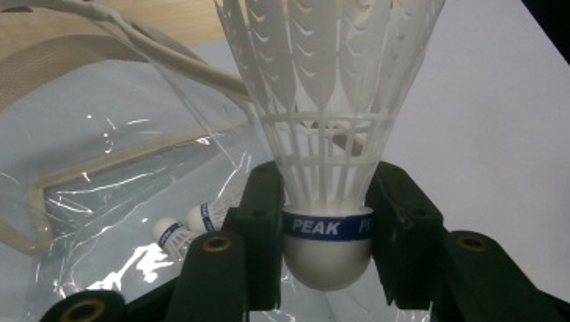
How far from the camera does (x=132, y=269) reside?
29.0cm

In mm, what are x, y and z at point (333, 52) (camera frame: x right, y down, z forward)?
(10, -22, 71)

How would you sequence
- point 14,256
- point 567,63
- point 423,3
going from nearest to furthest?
point 423,3 → point 14,256 → point 567,63

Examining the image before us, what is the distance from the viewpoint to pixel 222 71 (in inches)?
6.22

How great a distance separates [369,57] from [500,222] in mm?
404

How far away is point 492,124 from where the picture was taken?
44.2cm

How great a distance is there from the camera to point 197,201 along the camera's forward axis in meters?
0.32

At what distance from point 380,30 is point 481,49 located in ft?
1.70

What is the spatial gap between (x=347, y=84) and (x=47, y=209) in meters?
0.31

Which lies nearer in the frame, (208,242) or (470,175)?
(208,242)

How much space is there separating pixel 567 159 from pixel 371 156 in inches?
20.20

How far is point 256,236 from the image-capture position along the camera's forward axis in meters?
0.07

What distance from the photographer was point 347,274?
88mm

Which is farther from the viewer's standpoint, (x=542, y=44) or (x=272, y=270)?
(x=542, y=44)

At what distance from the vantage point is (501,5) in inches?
21.26

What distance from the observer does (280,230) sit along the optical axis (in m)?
0.08

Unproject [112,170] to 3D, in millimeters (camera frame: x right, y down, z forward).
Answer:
(-158, 9, 314)

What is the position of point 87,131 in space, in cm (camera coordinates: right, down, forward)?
(-18.6, -2.8, 32.5)

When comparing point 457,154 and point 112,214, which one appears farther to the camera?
point 457,154

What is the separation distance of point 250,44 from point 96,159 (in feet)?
0.96

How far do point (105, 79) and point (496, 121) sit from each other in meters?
0.47

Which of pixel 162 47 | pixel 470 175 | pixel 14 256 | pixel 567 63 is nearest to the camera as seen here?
pixel 162 47

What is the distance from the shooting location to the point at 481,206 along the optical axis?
0.39 meters
